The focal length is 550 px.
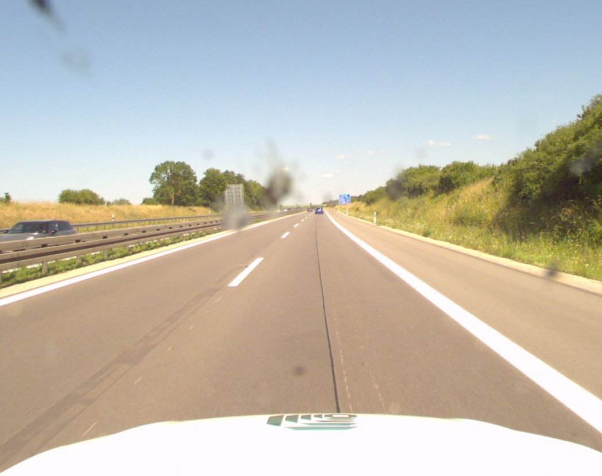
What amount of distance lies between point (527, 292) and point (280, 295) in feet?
14.1

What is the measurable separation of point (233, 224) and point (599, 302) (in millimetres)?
38346

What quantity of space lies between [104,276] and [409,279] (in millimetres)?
6904

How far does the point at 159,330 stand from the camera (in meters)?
7.18

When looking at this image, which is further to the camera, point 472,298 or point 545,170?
point 545,170

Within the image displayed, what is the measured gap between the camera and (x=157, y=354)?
597 cm

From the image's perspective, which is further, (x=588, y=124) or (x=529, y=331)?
(x=588, y=124)

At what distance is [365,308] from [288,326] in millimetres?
1675

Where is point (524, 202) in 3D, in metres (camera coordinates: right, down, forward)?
(10.14, -1.63, 25.08)

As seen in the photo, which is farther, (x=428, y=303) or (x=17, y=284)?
(x=17, y=284)

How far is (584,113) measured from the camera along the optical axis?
2044 cm

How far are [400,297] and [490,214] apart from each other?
18.8 m

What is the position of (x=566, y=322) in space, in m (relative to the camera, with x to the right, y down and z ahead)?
(3.46, 1.06, 7.28)

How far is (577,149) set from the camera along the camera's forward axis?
1750cm

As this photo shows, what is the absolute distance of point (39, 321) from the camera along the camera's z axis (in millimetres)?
7829

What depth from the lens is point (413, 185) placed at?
66.0 m

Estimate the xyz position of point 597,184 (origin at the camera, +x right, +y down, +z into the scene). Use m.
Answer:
(9.31, -1.69, 17.27)

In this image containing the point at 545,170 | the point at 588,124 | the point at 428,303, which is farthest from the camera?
the point at 545,170

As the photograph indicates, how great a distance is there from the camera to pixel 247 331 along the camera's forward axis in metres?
7.02

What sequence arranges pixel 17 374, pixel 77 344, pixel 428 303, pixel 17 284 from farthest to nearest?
pixel 17 284, pixel 428 303, pixel 77 344, pixel 17 374

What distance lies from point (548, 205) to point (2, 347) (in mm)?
20860

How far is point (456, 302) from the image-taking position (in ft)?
29.2

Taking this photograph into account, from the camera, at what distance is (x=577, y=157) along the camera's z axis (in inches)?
689
